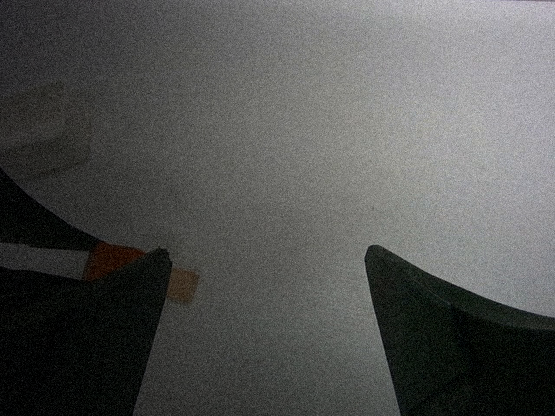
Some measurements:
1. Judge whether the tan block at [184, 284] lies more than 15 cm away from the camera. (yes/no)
Yes
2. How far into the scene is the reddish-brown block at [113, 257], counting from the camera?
The reddish-brown block at [113, 257] sits about 27.1 cm away.
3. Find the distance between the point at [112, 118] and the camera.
Approximately 46.9 cm.
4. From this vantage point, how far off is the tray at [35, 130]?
Approximately 47.4 cm.
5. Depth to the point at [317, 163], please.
The point at [317, 163] sits about 39.3 cm away.
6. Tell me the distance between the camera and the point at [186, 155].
Somewhere near 42.4 cm.
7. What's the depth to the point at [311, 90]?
Somewhere near 44.1 cm.
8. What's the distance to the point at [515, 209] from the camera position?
The camera is 34.0 cm from the point at [515, 209].
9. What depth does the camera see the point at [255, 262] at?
35.4 cm or so.
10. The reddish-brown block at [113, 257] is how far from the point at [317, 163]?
That's roughly 23.3 cm.
